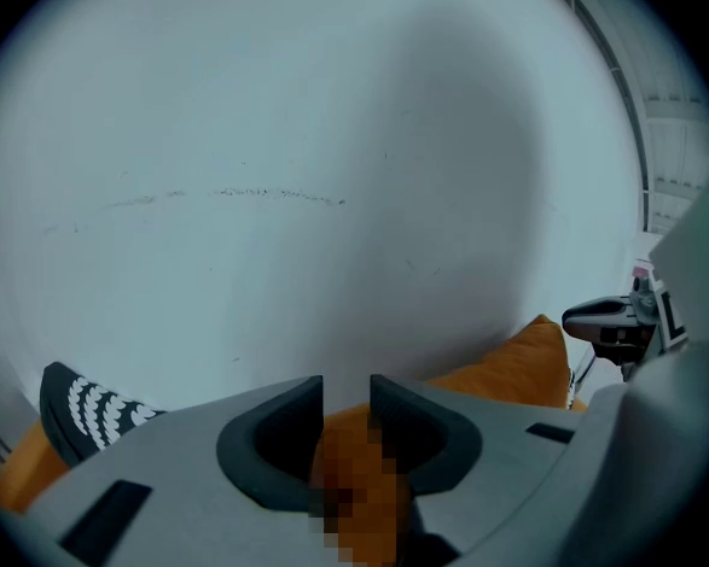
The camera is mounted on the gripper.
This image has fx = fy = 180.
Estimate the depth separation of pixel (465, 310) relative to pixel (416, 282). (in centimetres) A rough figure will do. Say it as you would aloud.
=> three centimetres
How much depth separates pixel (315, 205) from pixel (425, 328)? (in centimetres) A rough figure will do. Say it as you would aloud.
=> six centimetres
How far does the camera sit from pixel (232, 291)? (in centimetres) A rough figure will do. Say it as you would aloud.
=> fourteen centimetres
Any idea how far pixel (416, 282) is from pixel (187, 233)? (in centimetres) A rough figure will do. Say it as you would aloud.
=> twenty-one centimetres
